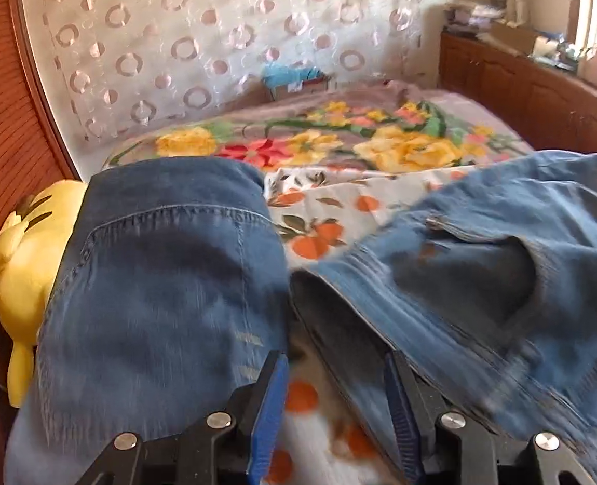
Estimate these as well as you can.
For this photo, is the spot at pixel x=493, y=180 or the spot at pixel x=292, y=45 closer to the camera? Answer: the spot at pixel x=493, y=180
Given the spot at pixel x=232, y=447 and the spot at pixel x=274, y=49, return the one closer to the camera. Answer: the spot at pixel x=232, y=447
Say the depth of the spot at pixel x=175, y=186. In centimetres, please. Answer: approx. 19.3 cm
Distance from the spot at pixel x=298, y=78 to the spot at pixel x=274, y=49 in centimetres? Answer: approx. 24.3 cm
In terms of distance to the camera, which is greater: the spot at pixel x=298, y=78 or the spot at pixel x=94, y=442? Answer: the spot at pixel x=298, y=78
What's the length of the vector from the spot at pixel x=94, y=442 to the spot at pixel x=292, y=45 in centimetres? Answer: approx. 191.5 cm
